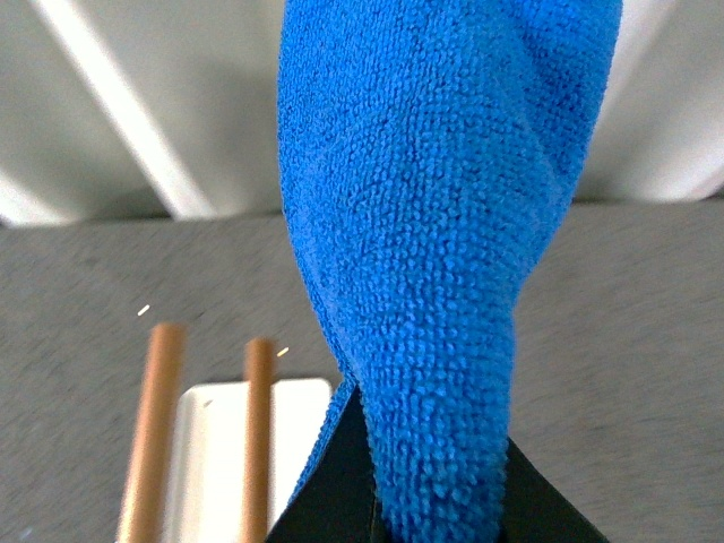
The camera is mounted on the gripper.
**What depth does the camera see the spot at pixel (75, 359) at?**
Roughly 36.4cm.

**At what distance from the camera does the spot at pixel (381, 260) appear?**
Roughly 7.0cm.

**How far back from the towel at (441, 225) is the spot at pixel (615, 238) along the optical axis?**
Roughly 36.9cm.

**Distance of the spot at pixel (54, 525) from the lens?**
Roughly 30.4cm.

